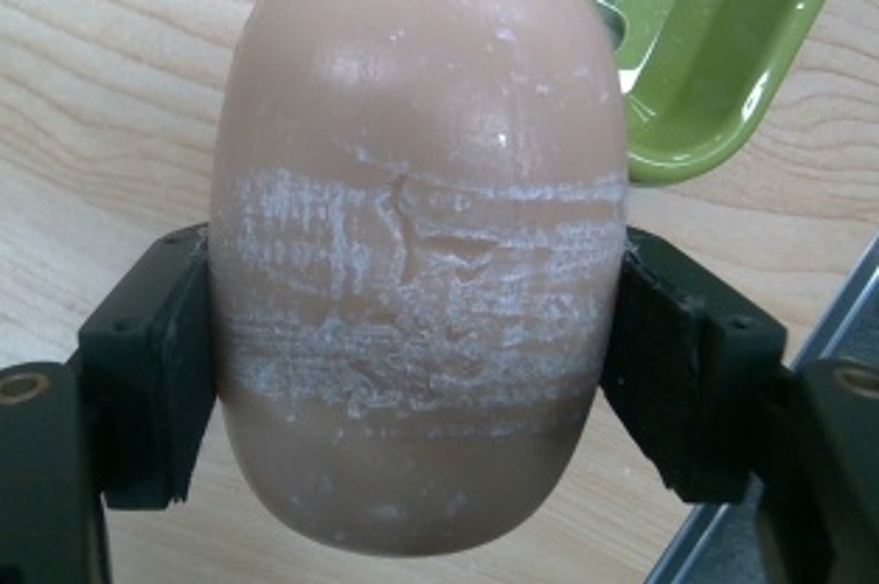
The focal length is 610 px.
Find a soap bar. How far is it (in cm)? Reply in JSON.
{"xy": [422, 153], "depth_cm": 6.0}
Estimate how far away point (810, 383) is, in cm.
6.4
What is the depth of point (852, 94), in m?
0.162
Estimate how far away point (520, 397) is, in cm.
6.8
